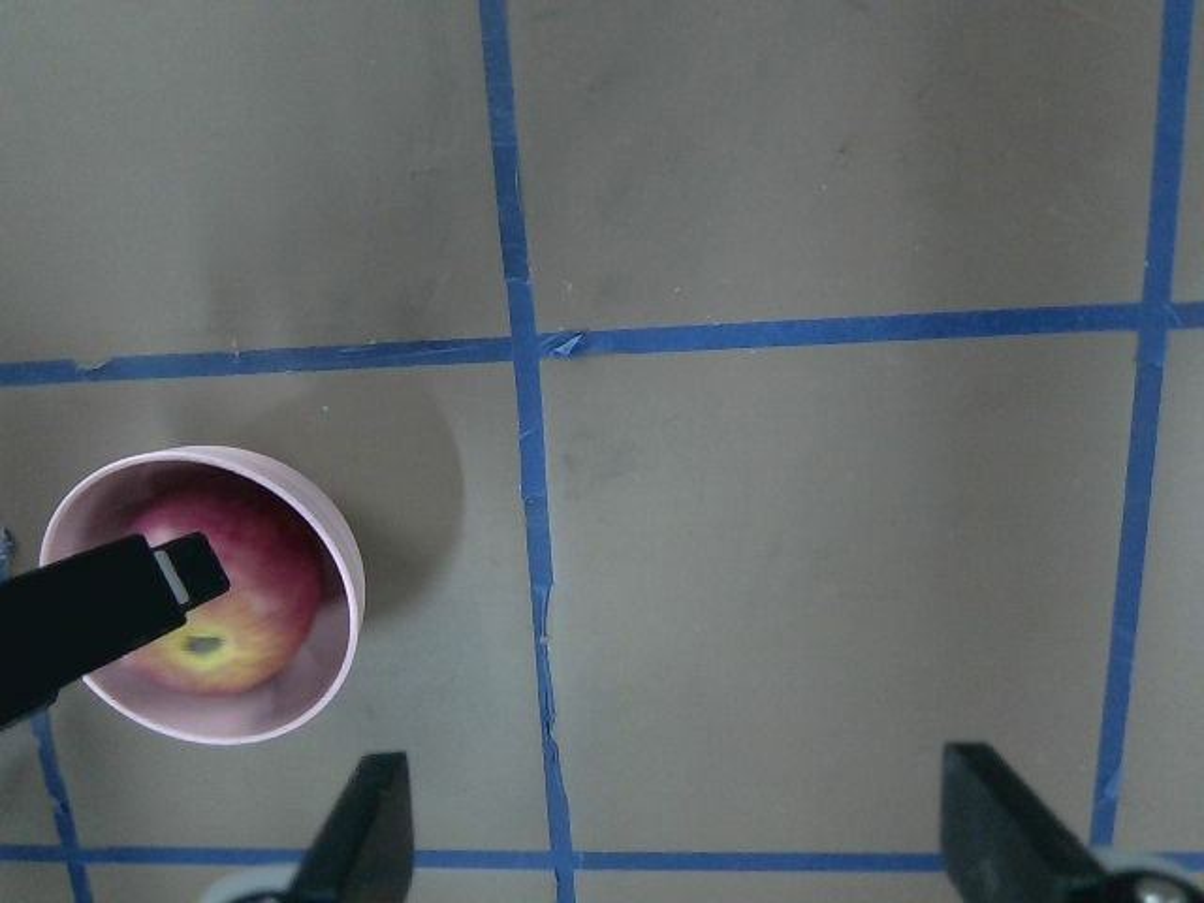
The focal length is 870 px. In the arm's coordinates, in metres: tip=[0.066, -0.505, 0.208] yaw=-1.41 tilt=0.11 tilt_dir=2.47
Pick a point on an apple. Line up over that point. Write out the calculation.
Apple: at (236, 640)
Spot straight below the gripper: (678, 511)
Error right in the picture ≈ -0.156 m
Error up in the picture ≈ -0.030 m
Picture right, in the arm's axes = (cos(yaw), sin(yaw)) = (cos(-1.41), sin(-1.41)) = (0.160, -0.987)
Picture up, in the arm's axes = (-sin(yaw), cos(yaw)) = (0.987, 0.160)
Move = error right × picture right + error up × picture up = -0.156 × (0.160, -0.987) + (-0.030) × (0.987, 0.160) = (-0.055, 0.149) m
Goal = tip + move = (0.066, -0.505) + (-0.055, 0.149) = (0.011, -0.356) m
Length of the move = √((-0.055)² + 0.149²) = 0.159 m
Already lined up (within 0.02 m)? 0.159 ≥ 0.02, so no
